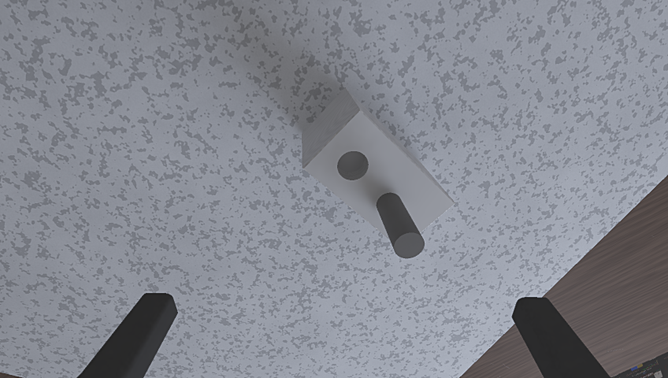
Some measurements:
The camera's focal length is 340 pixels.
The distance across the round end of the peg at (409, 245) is 1.1 centimetres.
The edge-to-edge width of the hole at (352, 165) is 1.3 centimetres.
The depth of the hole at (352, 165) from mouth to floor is 0.9 centimetres.
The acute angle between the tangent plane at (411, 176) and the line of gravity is 90°.
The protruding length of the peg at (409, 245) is 3.2 centimetres.
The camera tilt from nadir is 26°.
